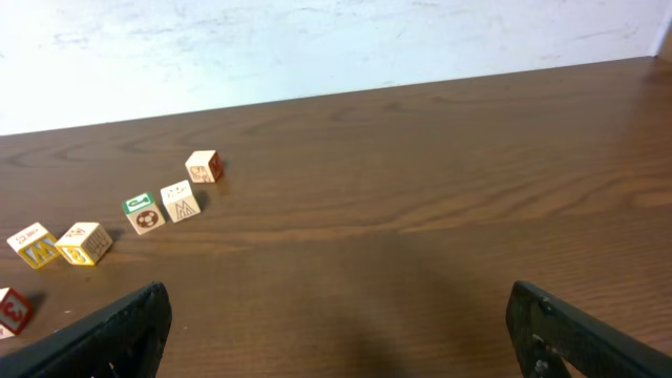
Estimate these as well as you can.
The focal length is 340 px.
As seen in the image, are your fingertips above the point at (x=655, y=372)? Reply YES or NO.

YES

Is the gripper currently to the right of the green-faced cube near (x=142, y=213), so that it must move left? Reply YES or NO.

YES

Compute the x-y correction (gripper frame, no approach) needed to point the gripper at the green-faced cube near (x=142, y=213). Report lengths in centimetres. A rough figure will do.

left: 20, then down: 10

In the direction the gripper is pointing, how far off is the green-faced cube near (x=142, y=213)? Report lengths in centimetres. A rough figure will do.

23

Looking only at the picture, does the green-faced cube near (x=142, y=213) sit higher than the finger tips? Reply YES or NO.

YES

